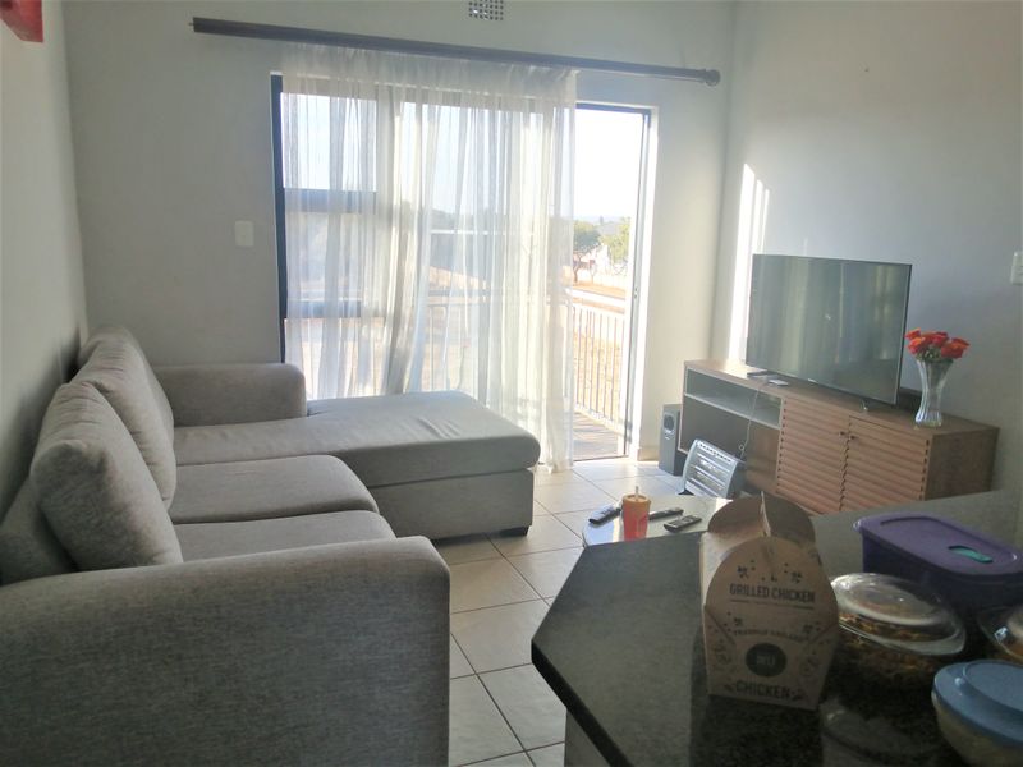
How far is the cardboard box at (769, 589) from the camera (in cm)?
87.0
